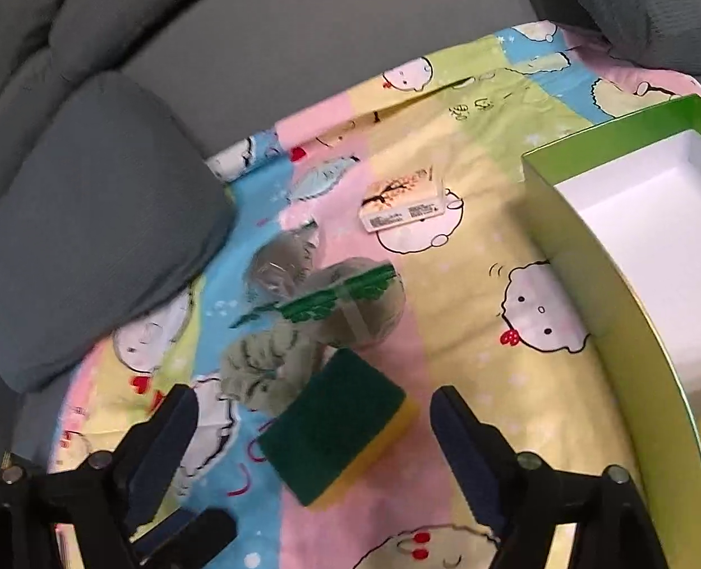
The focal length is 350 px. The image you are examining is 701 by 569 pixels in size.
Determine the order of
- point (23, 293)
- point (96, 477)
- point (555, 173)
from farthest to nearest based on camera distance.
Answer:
point (23, 293)
point (555, 173)
point (96, 477)

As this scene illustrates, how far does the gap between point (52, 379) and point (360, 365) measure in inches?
27.84

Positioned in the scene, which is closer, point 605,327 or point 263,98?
point 605,327

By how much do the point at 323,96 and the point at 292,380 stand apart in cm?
41.8

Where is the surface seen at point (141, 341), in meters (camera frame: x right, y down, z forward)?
(-0.301, 0.081, 0.427)

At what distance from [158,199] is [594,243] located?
0.432 metres

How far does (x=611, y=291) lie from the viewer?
127 mm

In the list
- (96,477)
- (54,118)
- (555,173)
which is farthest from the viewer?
(54,118)

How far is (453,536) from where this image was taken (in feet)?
0.480

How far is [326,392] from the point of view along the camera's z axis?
0.679 feet

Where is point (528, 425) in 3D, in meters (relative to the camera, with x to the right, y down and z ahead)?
(0.103, 0.078, 0.166)

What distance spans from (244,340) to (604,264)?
0.255 meters

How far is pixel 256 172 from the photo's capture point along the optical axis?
52.7 cm

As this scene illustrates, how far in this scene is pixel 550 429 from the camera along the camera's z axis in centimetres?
15.8

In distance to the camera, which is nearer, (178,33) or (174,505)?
(174,505)

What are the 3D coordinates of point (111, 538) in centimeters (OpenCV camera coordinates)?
(-4.6, 5.0, 4.1)

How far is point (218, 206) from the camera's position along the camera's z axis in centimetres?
43.4

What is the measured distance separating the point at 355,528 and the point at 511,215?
250 millimetres

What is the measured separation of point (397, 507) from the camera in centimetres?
17.2

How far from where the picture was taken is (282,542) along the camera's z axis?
185 mm

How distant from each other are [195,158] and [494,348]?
436 mm

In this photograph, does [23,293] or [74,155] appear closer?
[74,155]

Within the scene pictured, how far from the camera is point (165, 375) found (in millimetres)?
353
